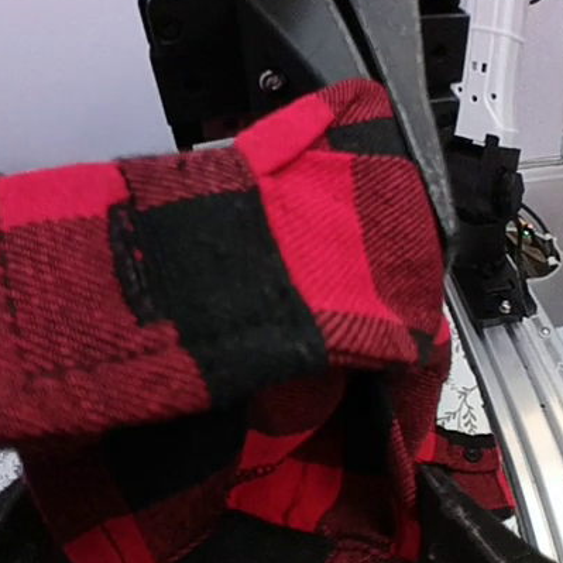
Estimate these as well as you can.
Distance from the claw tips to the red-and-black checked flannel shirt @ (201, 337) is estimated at 0.062 m.
